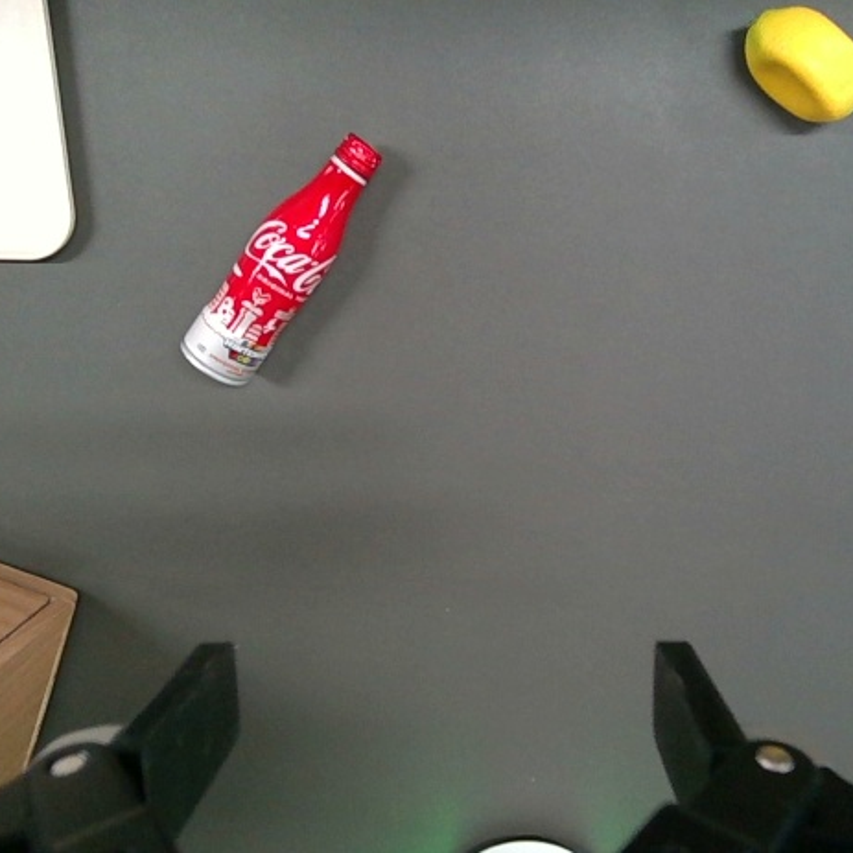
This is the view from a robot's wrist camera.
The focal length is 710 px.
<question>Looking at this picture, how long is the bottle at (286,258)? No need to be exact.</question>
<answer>19 centimetres</answer>
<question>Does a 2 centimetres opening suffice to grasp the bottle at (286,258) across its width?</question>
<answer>no</answer>
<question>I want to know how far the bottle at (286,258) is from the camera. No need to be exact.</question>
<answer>46 centimetres</answer>
